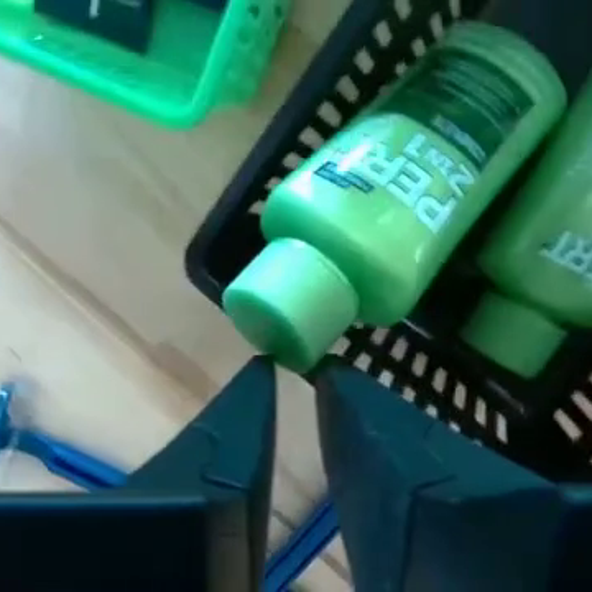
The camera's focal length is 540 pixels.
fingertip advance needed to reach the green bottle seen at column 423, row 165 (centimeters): 1.8
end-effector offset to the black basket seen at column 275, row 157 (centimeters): 0.7 to the left, then 4.2 up, then 3.1 forward
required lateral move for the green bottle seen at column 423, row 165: right
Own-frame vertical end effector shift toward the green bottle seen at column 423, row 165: up
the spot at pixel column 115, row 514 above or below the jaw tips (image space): below
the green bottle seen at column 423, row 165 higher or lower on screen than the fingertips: higher
